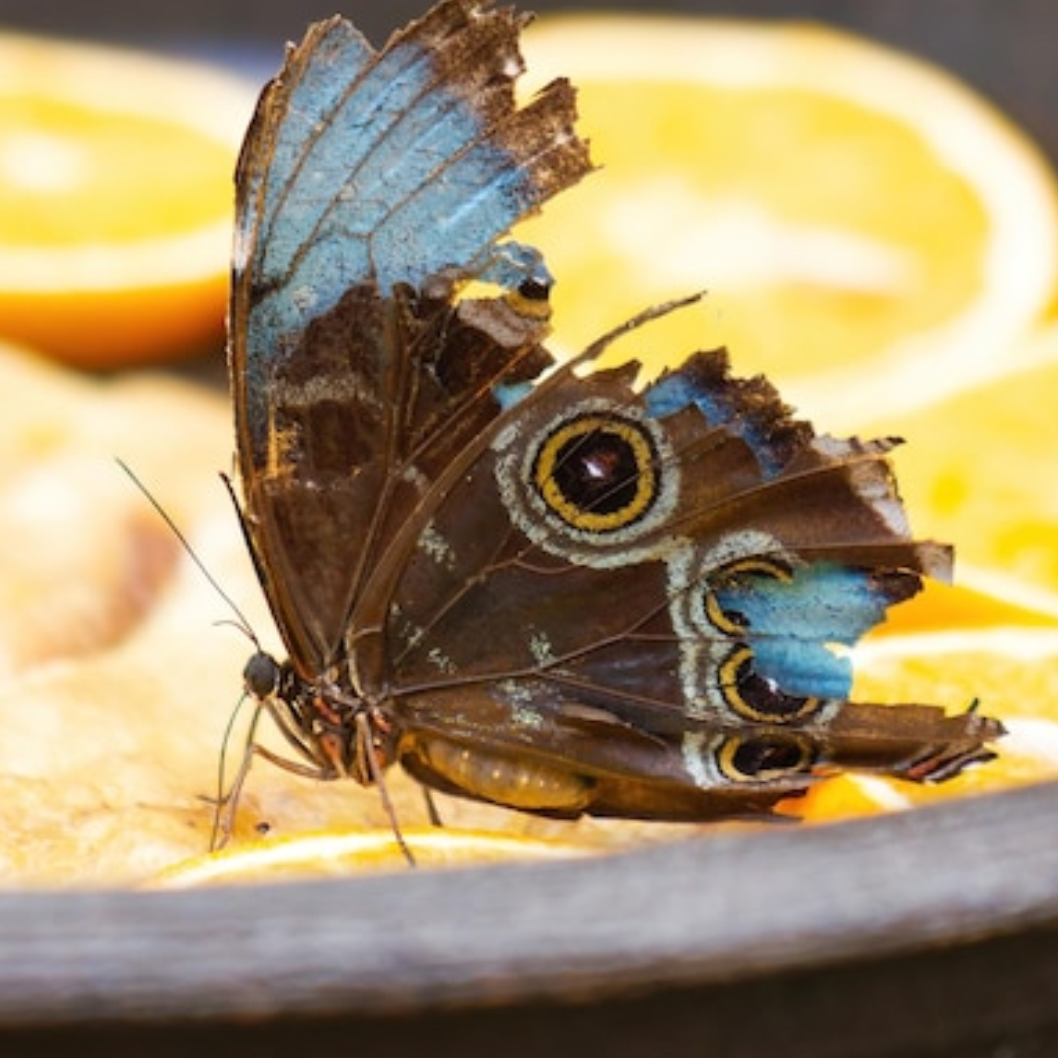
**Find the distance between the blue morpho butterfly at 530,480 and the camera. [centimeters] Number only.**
36.5

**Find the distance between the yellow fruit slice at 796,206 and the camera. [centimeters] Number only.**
52.7

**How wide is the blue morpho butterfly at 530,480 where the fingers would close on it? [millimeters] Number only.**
82

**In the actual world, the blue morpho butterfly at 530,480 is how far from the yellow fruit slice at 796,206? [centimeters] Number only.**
17.0

